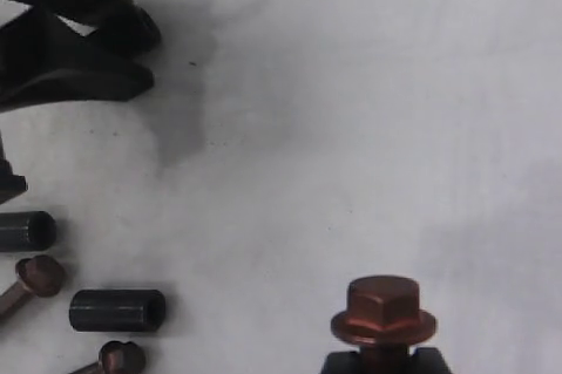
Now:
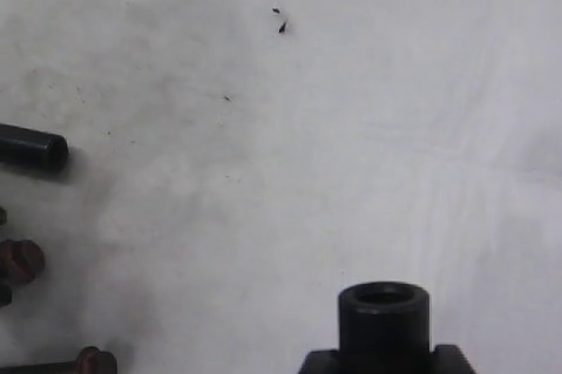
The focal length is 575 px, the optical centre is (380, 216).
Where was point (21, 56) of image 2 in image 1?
out of view
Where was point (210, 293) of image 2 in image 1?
[215, 264]
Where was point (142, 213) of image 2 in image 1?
[132, 200]
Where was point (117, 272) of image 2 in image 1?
[123, 264]
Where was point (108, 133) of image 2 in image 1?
[81, 129]
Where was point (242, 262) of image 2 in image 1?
[238, 225]
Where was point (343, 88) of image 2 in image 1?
[297, 16]
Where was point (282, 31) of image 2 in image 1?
out of view
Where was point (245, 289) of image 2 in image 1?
[248, 251]
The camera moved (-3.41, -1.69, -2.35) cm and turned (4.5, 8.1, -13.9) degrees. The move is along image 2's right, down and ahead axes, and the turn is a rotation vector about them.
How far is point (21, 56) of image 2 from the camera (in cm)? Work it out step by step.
Same point in image 1: out of view, so can't triangulate
Estimated depth ≈ 27.1 cm
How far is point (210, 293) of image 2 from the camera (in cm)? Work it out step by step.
Same point in image 1: (215, 264)
Lens distortion: small
With the camera's turn undone = (215, 264) rotated by (-4.5, -8.1, 13.9) degrees = (109, 259)
Disparity in x = 109 − 210 = -101 px
Pixels from centre = 109 − 380 = -271 px
Depth = (focal length × move right − pixels from centre × move ahead) / disparity = (575 × (-3.41) − (-271) × (-2.35)) / (-101) = (-1960.75 − 636.85) / (-101) = -2597.6 / (-101) = 25.7 cm
